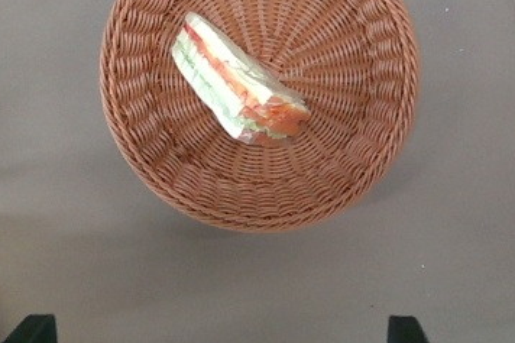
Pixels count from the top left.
1. By how much, and which way, is the basket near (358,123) off to the side of the gripper?
Right 10.4 centimeters
2. Is it an upward or downward move in the gripper's image to point at the sandwich?
Up
3. How far ahead of the fingertips is the basket, measured along the gripper's pointing direction?
Approximately 40.3 centimeters
4. How far above or below the gripper's pointing line is the basket in the wrist camera image?
Up 0.7 centimeters
